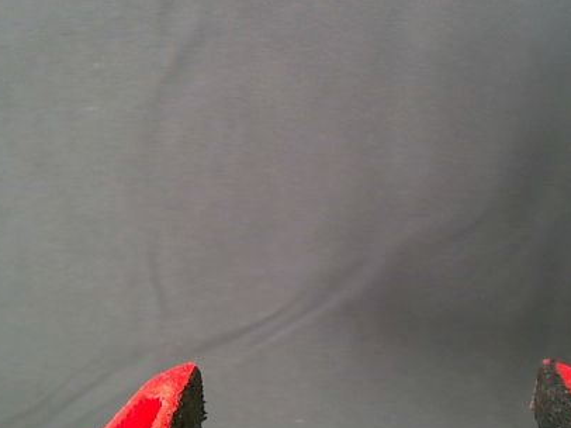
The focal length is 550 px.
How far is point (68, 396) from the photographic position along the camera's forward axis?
0.732ft

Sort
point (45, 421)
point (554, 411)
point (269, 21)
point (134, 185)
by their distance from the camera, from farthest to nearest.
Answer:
point (45, 421) → point (134, 185) → point (269, 21) → point (554, 411)

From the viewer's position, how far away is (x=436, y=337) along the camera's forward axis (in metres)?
0.19

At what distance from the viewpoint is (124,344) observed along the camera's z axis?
0.21 meters

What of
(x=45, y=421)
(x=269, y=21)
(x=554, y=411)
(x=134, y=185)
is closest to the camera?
(x=554, y=411)

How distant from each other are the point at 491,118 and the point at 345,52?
0.05m

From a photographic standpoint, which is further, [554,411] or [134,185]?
[134,185]

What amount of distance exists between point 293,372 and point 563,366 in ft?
0.43

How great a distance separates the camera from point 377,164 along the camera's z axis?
179 millimetres

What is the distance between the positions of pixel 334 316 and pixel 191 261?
0.06 meters

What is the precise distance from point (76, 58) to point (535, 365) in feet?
0.63

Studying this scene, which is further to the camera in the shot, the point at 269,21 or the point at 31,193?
the point at 31,193

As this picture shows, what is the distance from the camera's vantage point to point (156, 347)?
0.21 meters

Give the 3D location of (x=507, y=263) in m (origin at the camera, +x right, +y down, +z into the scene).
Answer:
(0.077, 0.017, 0.182)

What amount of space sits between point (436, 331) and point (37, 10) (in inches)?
6.71

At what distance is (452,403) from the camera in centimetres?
20.0

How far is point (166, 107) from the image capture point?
0.18 metres

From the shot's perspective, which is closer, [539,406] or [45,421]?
[539,406]

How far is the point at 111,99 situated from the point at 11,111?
0.117 ft

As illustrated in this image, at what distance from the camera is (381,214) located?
0.18 metres

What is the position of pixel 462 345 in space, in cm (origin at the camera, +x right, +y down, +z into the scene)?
(6.5, 4.8, 19.2)

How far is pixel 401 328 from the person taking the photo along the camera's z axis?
194 millimetres

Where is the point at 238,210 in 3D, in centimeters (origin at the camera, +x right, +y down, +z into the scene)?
(-1.6, -0.1, 19.0)
